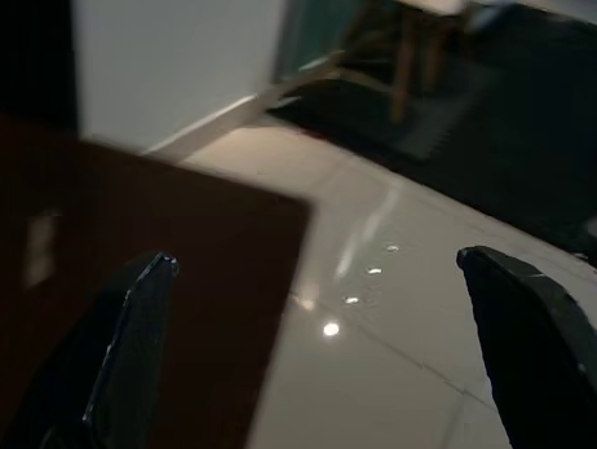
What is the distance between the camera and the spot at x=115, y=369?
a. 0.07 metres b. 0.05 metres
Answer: a. 0.07 metres
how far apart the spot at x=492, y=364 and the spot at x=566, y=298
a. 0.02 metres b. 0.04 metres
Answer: a. 0.02 metres
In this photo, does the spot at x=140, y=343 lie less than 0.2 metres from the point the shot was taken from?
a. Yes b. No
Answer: a. Yes
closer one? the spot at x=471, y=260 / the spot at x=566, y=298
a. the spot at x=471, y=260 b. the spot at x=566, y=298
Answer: b. the spot at x=566, y=298
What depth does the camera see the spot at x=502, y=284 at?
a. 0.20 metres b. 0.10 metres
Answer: b. 0.10 metres
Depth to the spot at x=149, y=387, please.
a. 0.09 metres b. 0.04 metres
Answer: a. 0.09 metres
